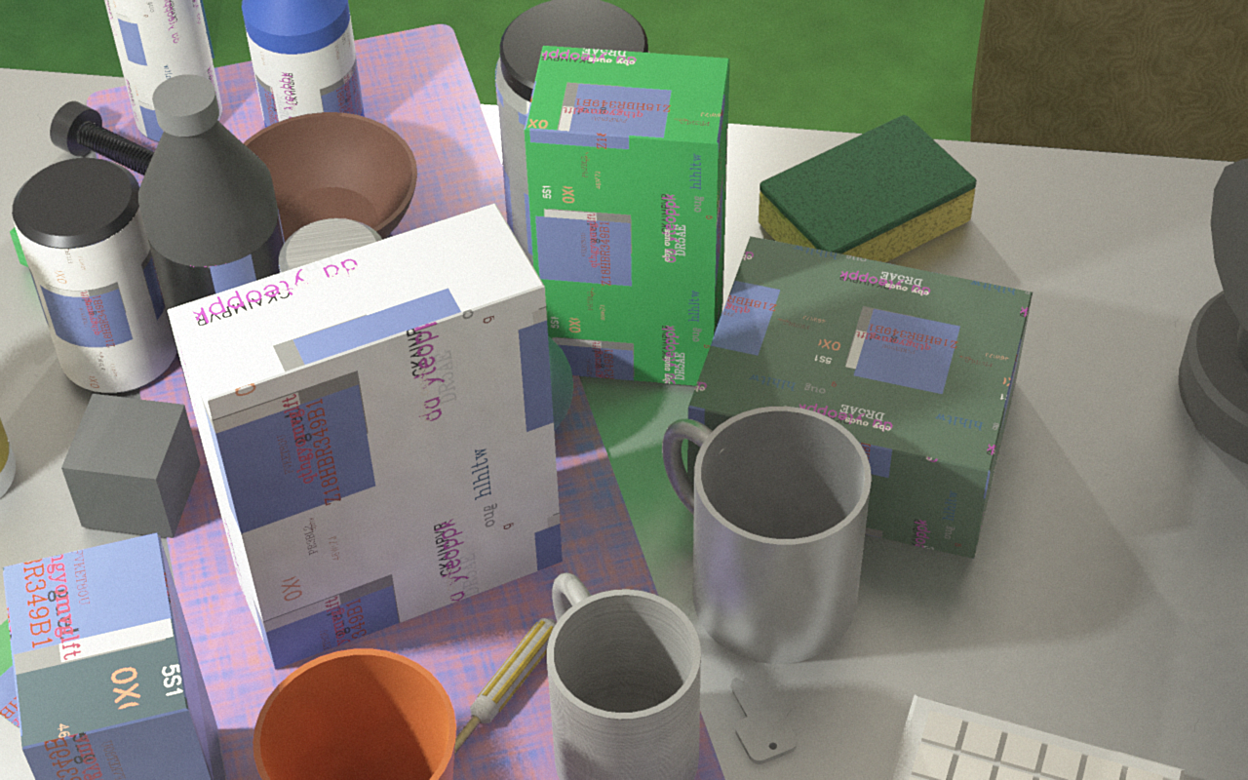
(1) depth from camera for pixel column 751, row 334
I need it in cm. Roughly is fine. Answer in JSON.
Solution: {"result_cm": 110}
(2) Say whether the bowl near column 337, row 171 sits closer to the lens than the cube near column 132, row 465 does. Answer in JSON.
Solution: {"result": false}
(3) Do you think the mug near column 776, row 498 or pixel column 22, row 611 is closer to the camera? Answer in JSON.
Solution: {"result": "pixel column 22, row 611"}
(4) Which of the two, pixel column 884, row 498 or pixel column 232, row 58, is further from the camera? Answer in JSON.
Solution: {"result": "pixel column 232, row 58"}
